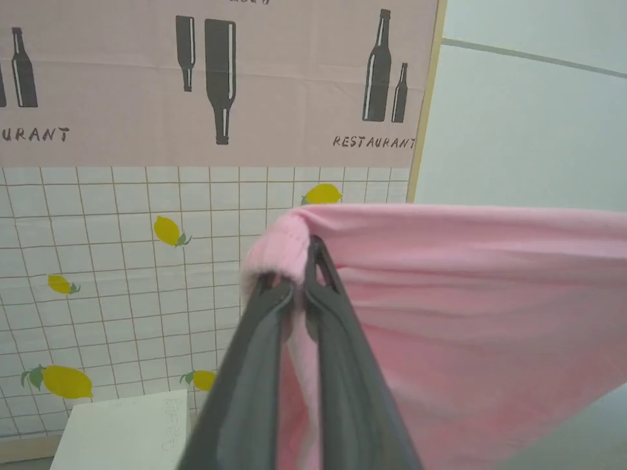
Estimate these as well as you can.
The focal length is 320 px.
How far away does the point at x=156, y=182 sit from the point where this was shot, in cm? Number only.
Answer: 49.0
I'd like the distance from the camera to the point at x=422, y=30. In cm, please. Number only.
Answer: 55.8
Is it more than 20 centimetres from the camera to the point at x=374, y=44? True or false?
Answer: True
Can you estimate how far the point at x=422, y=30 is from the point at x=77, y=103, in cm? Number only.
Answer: 57.5
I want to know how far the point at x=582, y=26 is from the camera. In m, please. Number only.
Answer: 0.843
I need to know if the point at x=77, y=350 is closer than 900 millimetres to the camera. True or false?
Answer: True
